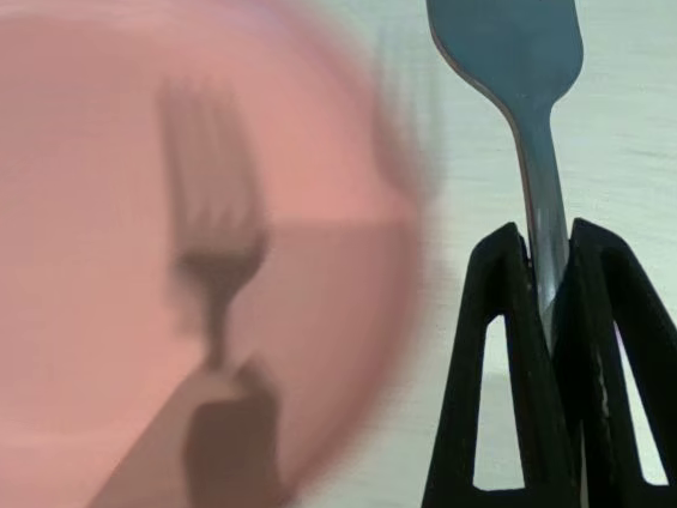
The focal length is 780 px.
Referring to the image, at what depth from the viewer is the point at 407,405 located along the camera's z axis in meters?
0.250

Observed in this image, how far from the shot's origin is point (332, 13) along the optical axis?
0.998 feet

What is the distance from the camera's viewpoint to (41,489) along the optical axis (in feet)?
0.728

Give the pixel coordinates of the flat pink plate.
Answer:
(13, 252)

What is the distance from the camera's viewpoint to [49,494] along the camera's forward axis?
0.727 feet

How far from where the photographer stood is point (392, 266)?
0.843ft

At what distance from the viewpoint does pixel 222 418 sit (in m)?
0.234

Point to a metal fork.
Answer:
(507, 23)

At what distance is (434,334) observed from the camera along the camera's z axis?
10.02 inches
